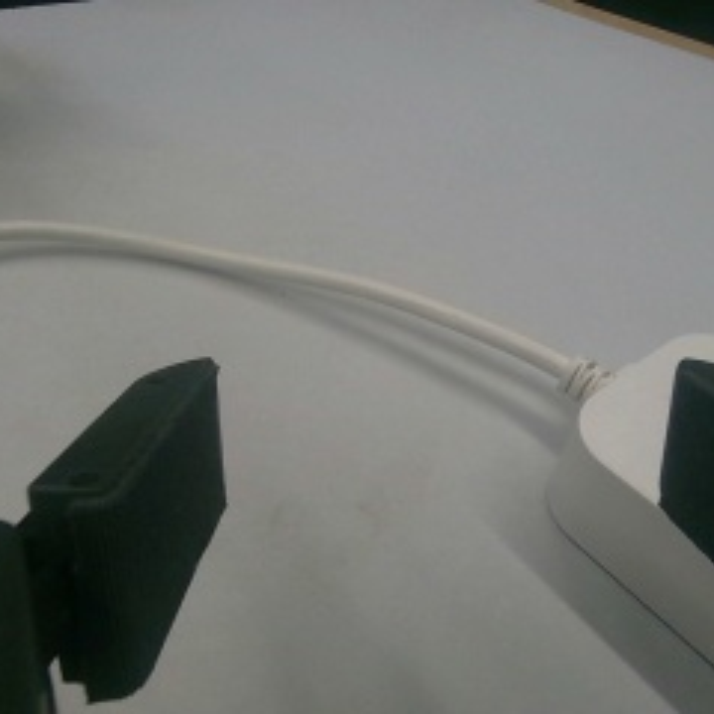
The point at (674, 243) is 0.0 centimeters above the table.
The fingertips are 6.4 centimeters off the table.
